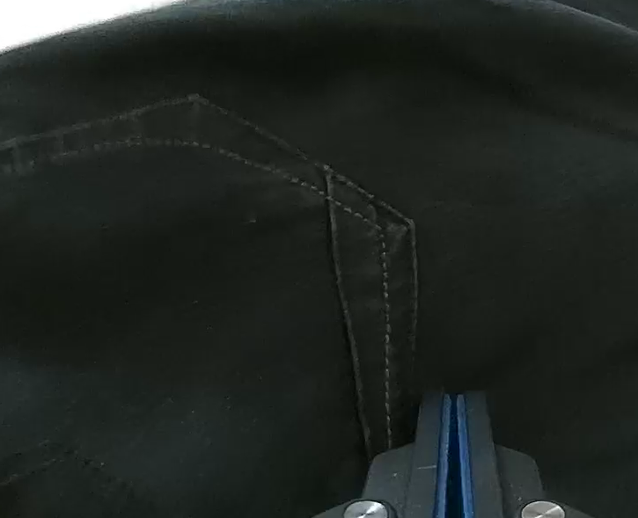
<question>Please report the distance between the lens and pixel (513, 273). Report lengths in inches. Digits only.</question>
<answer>5.9</answer>
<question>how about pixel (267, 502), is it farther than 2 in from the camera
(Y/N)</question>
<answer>Y</answer>
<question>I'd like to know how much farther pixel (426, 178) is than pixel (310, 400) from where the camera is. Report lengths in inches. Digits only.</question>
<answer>0.8</answer>
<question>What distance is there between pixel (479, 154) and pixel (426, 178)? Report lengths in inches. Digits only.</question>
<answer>0.8</answer>
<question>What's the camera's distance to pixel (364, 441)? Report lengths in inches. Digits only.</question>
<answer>5.2</answer>
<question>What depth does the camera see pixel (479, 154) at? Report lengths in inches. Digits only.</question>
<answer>6.3</answer>
